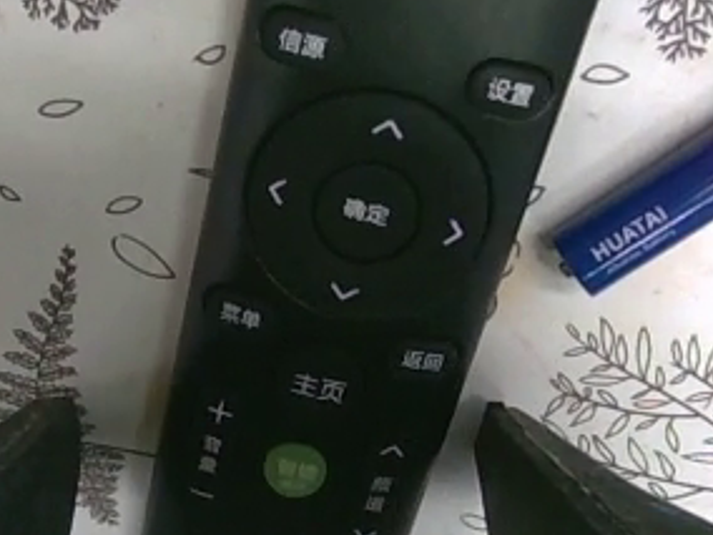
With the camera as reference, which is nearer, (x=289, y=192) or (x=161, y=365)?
(x=289, y=192)

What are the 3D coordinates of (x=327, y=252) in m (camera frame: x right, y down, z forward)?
(-0.004, -0.002, 0.124)

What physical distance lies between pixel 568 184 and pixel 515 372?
0.030 meters

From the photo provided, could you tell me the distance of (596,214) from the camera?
0.132m

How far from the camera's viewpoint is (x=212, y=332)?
131 mm

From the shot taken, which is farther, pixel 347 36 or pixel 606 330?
pixel 606 330

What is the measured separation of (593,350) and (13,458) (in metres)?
0.083

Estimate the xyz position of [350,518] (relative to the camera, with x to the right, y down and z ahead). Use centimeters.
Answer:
(-0.1, 3.6, 14.1)

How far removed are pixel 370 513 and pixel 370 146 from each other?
0.054 m

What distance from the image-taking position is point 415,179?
0.119m

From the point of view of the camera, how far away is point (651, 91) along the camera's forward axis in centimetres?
13.1

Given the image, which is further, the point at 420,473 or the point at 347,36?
the point at 420,473

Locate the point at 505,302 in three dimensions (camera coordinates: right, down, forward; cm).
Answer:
(2.1, 0.5, 14.3)

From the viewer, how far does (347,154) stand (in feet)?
0.389

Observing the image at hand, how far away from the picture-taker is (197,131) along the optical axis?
0.131 m

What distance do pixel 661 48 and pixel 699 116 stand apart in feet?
0.035

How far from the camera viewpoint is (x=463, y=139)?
117 millimetres

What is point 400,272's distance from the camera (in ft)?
0.409

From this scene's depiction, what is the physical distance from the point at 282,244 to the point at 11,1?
46 millimetres

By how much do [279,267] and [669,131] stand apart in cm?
5.4

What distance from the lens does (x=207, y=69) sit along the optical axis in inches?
5.00
